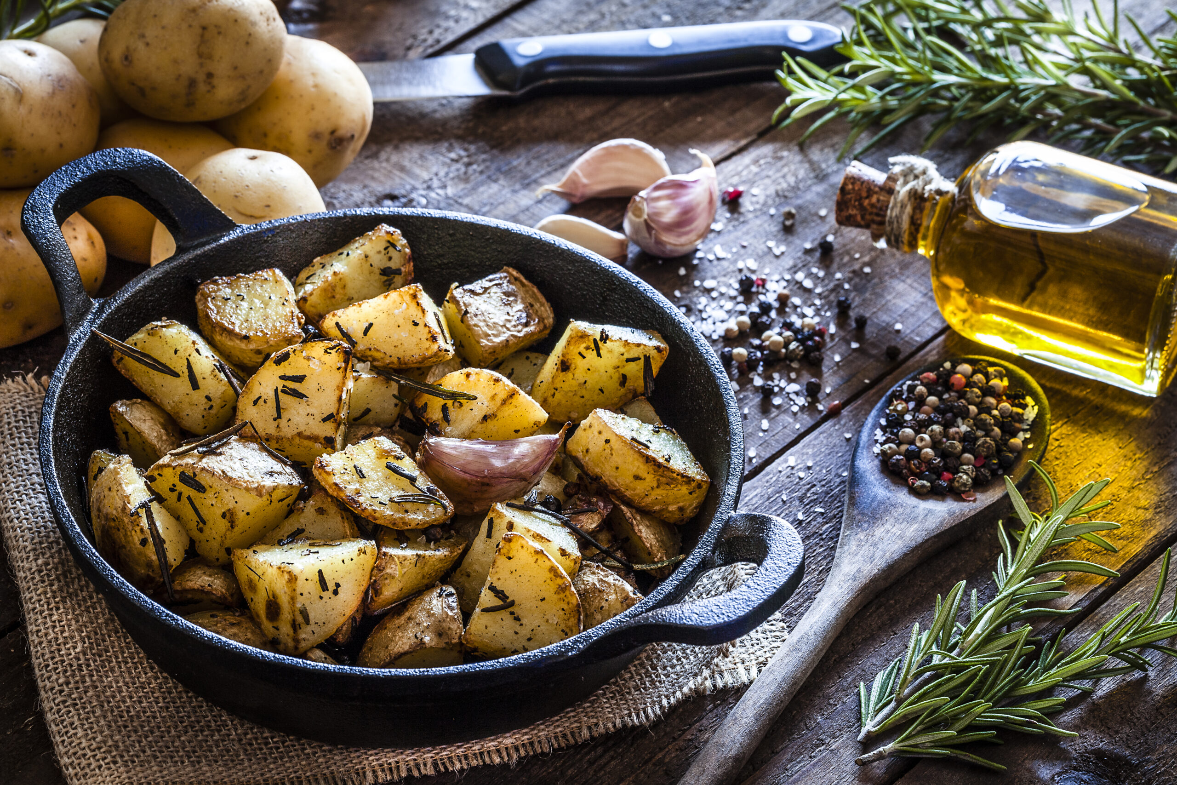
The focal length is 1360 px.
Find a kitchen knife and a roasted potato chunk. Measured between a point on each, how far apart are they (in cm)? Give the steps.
Kitchen knife: pixel (610, 62), depth ≈ 57.7 cm
Roasted potato chunk: pixel (225, 495), depth ≈ 35.7 cm
Gap in the image plane ≈ 19.7 cm
Depth gap = 57.7 − 35.7 = 22.0 cm
Distance = √(gap in the image plane² + depth gap²) = √(19.7² + 22.0²) = 29.5 cm
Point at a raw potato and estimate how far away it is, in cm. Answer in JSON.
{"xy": [247, 192], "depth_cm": 45.6}
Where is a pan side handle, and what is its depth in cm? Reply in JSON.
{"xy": [112, 181], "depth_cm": 40.4}
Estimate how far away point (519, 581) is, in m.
0.347
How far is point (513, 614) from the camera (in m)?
0.347
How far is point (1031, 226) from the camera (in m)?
0.445
